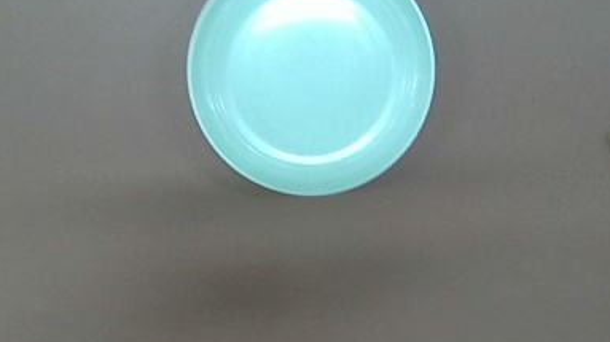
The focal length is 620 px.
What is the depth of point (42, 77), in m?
0.519
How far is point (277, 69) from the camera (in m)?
0.513
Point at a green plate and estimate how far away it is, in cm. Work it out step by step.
Position in the image: (311, 69)
Edge pixels: (187, 70), (434, 70)
Size in the image = 434 - 187 = 247 px
Real size: about 19.9 cm
Distance from the camera = focal length * real size / size in the image = 620 * 19.9 / 247 = 50.0 cm
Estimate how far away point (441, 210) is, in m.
0.546
